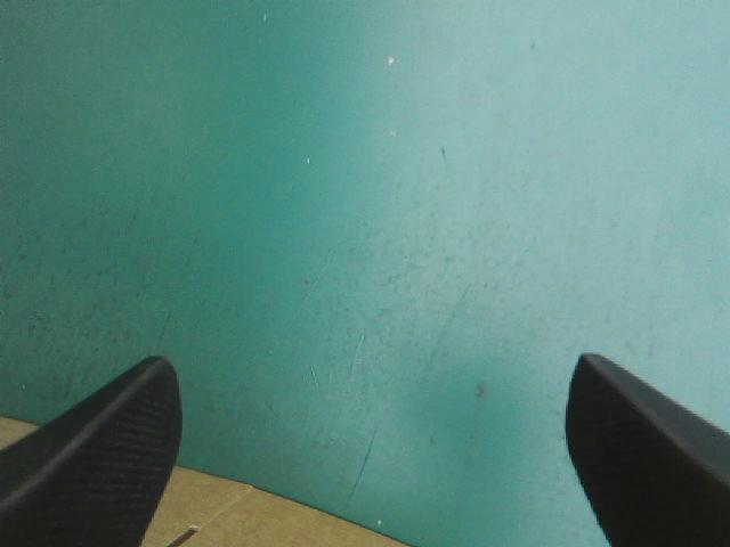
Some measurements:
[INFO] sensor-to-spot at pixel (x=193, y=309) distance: 35.1 cm
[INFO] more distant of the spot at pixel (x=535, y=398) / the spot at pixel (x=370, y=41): the spot at pixel (x=370, y=41)
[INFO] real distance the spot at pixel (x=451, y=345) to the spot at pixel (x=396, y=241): 7.0 cm
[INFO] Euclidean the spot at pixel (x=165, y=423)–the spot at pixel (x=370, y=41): 31.8 cm
